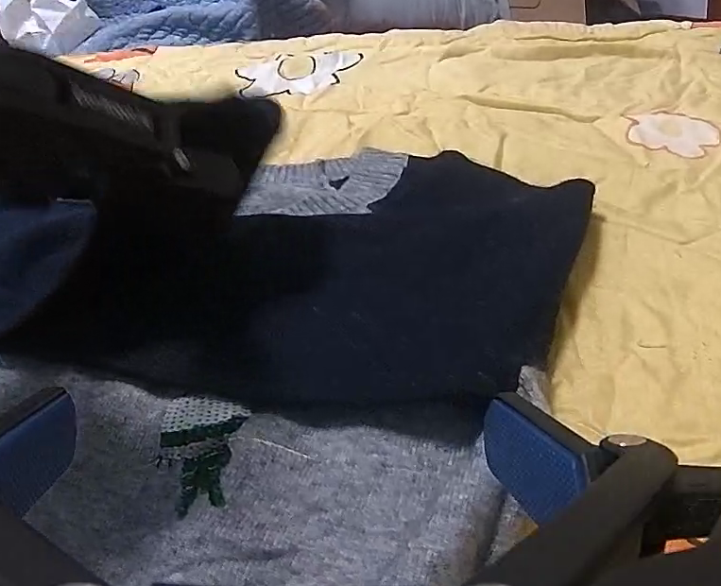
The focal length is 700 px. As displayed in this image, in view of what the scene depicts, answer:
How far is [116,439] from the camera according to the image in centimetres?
25.4

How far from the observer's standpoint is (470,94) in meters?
0.47

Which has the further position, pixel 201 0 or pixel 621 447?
pixel 201 0

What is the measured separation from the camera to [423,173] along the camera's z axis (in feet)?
1.25

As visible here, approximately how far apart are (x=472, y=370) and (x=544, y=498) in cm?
14.0

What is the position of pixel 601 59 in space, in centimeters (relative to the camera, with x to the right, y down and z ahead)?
(19.1, -17.7, 50.4)

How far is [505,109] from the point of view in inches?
17.69

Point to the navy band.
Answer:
(391, 289)

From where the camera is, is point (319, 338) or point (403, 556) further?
point (319, 338)

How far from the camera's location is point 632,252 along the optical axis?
12.51 inches

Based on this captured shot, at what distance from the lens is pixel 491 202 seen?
35.0cm

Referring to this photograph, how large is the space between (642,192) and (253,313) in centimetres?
21.6

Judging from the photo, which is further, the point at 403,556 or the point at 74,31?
the point at 74,31

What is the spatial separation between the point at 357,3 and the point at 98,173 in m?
1.60

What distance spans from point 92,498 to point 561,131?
335 millimetres

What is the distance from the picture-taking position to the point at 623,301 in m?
0.29

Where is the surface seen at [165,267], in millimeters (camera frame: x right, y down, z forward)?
(-88, -11, 311)

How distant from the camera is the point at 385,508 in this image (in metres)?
0.22

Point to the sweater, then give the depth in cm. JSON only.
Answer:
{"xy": [297, 488], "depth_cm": 22.8}
